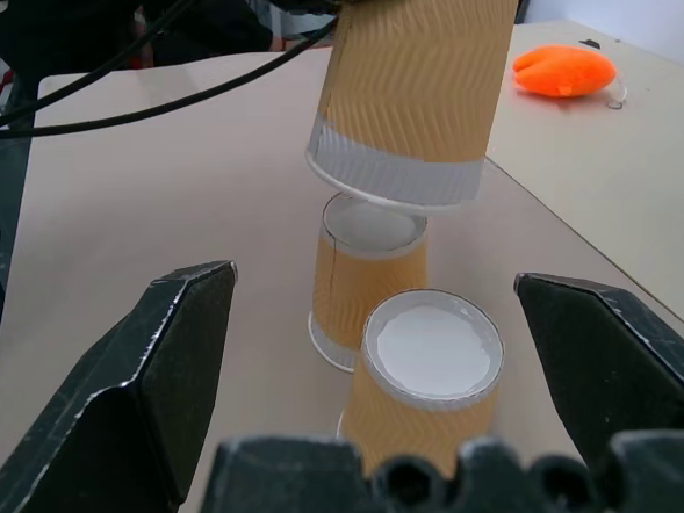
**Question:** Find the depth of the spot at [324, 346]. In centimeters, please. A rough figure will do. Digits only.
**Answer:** 26

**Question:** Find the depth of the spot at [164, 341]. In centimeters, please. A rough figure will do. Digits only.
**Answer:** 6

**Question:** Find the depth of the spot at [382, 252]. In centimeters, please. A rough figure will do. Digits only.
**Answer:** 21

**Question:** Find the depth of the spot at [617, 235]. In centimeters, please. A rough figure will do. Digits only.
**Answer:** 35

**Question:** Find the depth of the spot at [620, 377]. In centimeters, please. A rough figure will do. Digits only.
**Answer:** 7

